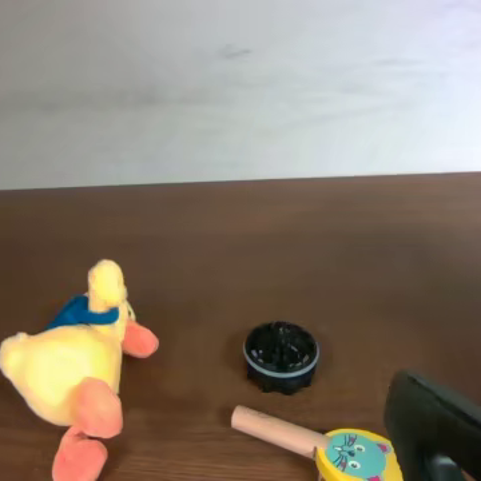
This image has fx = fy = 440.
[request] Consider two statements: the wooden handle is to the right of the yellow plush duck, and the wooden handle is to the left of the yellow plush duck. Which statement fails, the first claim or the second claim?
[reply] the second claim
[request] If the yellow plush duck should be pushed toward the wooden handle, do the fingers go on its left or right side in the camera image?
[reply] left
